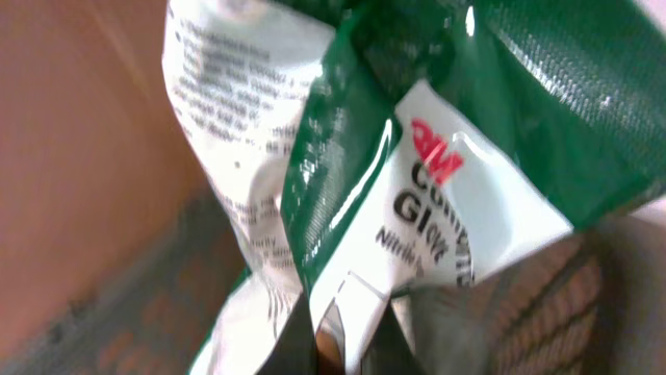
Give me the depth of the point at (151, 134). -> 34.4 cm
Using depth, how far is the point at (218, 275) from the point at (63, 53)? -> 22.5 cm
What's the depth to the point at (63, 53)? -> 27.3 cm
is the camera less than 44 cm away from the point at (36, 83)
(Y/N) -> Y
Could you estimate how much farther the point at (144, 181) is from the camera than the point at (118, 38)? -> 5.4 cm
